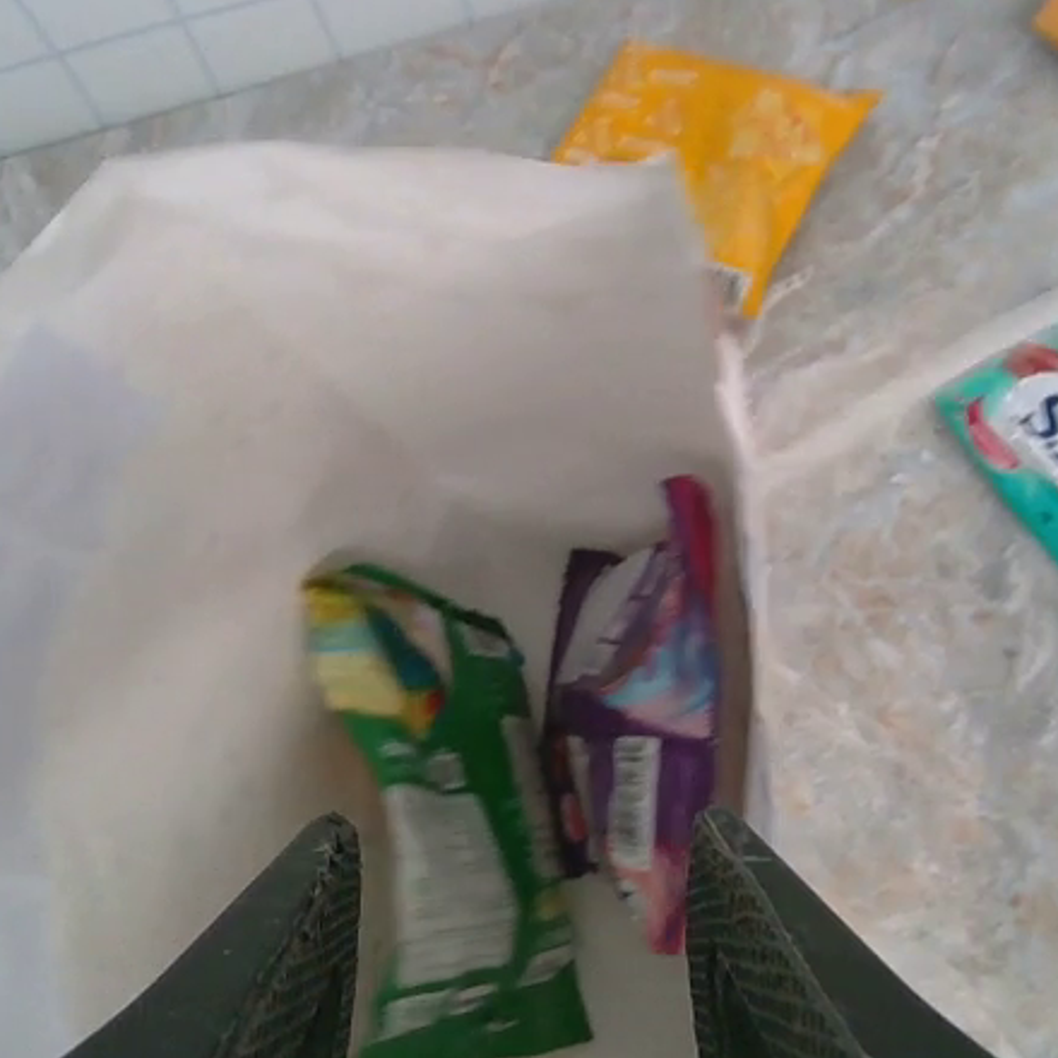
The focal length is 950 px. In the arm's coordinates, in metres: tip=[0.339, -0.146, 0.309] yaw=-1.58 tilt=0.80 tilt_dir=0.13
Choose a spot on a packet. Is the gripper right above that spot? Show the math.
Packet: at (756, 135)
Going straight down, the gripper lands at: (623, 845)
Offset right in the image ≈ 0.074 m
Offset up in the image ≈ 0.308 m
Image right, in the arm's axes = (cos(yaw), sin(yaw)) = (cos(-1.58), sin(-1.58)) = (-0.009, -1.000)
Image up, in the arm's axes = (-sin(yaw), cos(yaw)) = (1.000, -0.009)
Move = offset right × image right + offset up × image up = 0.074 × (-0.009, -1.000) + 0.308 × (1.000, -0.009) = (0.307, -0.077) m
Target = tip + move = (0.339, -0.146) + (0.307, -0.077) = (0.646, -0.223) m
Length of the move = √(0.307² + (-0.077)²) = 0.317 m
Lined up (within 0.02 m)? 0.317 ≥ 0.02, so no
